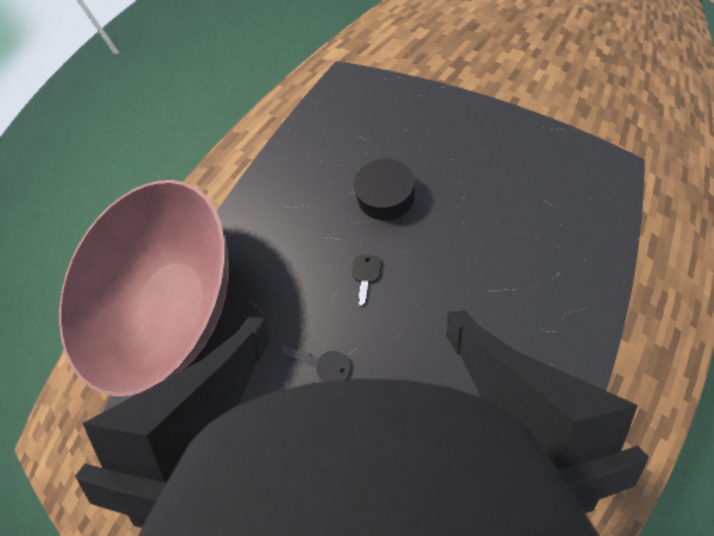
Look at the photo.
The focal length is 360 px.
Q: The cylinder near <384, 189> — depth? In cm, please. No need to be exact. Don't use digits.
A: Twenty-nine centimetres.
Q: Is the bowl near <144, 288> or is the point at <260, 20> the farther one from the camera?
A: The point at <260, 20>.
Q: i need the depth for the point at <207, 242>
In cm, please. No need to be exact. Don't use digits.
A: Thirty centimetres.
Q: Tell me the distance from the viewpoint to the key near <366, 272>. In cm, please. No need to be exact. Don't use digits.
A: Twenty-eight centimetres.
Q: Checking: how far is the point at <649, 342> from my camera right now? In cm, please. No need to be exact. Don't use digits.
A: Twenty-two centimetres.
